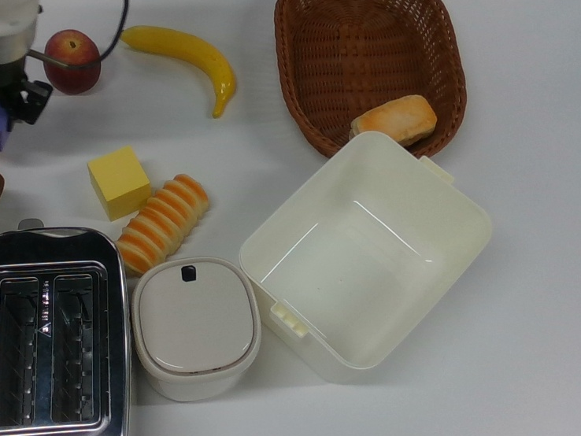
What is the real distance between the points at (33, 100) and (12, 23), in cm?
15.3
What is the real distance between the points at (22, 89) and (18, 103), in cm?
5.8
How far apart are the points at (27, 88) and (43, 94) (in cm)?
1.9
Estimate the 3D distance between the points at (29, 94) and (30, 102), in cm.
1.0
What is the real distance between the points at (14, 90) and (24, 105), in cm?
5.2
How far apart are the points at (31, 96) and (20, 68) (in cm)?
5.0
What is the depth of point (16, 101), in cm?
82.5
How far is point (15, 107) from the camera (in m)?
0.809
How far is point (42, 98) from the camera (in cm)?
77.6
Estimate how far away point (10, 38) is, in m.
0.654
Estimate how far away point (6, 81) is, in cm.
73.4
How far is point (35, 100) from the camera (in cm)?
77.5
